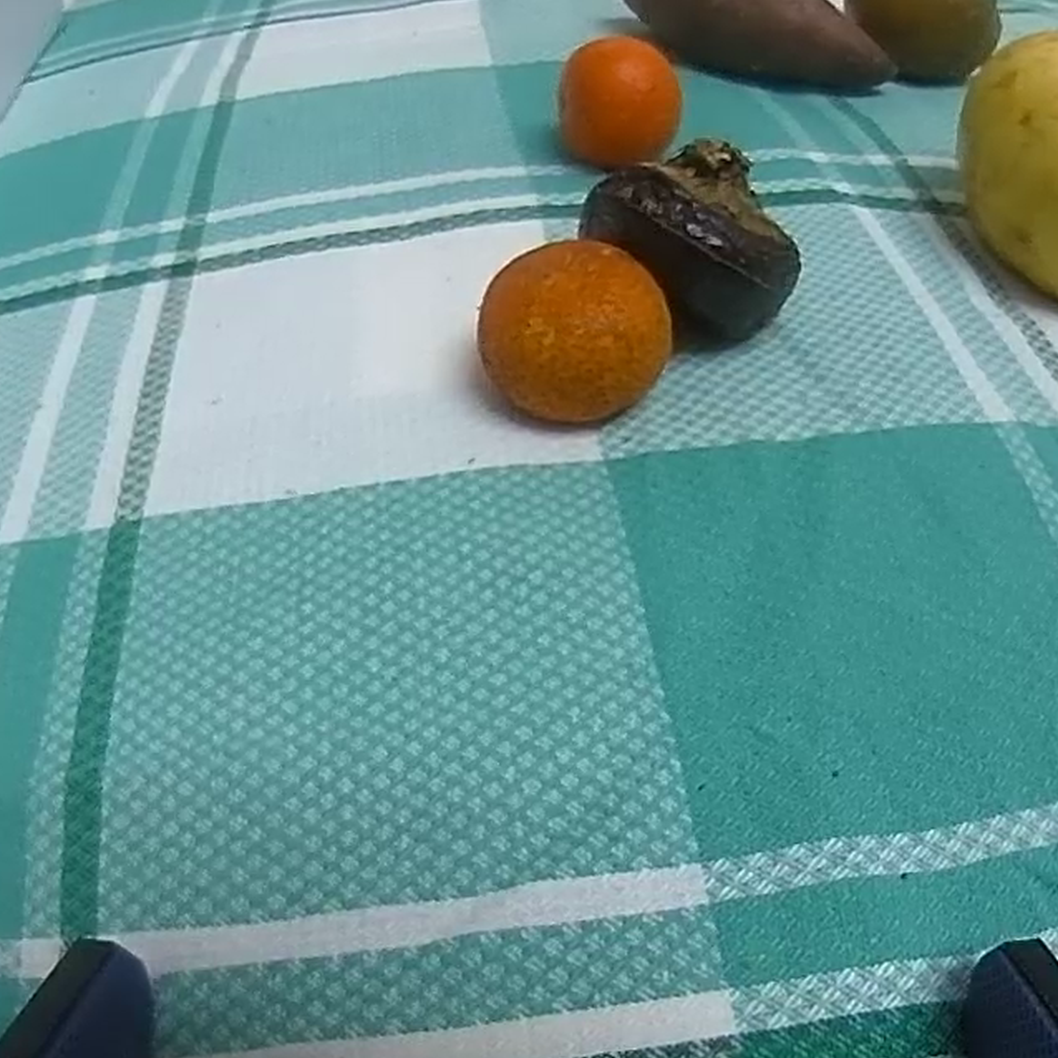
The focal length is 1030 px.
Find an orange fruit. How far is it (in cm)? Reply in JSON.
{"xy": [572, 324], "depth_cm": 15.2}
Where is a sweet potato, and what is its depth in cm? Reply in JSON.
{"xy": [728, 10], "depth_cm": 23.8}
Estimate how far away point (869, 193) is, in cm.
21.4
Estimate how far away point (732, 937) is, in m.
0.115
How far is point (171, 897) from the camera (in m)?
0.119
